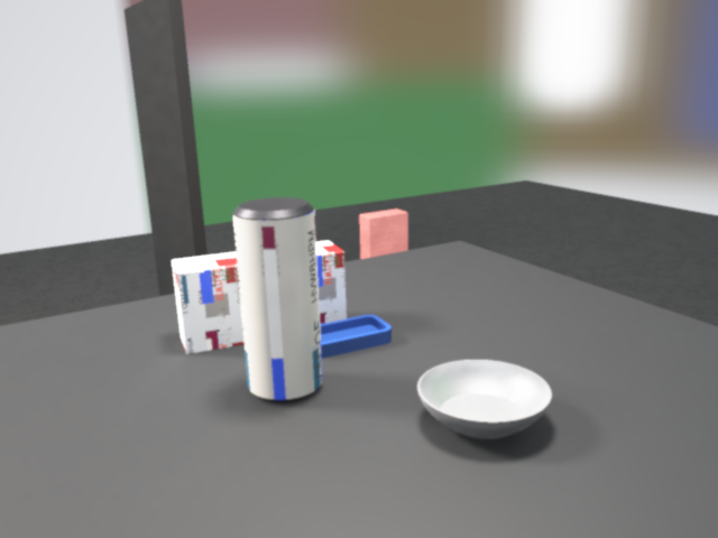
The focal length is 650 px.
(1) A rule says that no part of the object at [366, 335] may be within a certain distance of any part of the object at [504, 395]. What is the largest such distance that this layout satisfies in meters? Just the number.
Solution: 0.096
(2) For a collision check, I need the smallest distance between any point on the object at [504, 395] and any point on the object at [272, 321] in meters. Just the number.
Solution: 0.074
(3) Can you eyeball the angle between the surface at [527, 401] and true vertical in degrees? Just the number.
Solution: 46
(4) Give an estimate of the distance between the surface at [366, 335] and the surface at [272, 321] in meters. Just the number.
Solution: 0.120
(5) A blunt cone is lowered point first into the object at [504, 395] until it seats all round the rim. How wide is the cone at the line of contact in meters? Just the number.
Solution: 0.080
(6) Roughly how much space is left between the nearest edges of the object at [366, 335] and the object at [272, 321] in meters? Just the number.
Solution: 0.024
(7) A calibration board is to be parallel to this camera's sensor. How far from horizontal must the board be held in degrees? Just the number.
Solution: 73
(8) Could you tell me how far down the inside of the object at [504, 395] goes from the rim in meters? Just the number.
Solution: 0.018
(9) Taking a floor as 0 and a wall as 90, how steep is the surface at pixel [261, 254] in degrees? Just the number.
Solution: 90
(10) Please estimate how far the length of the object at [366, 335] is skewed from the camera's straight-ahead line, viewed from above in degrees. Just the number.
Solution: 65
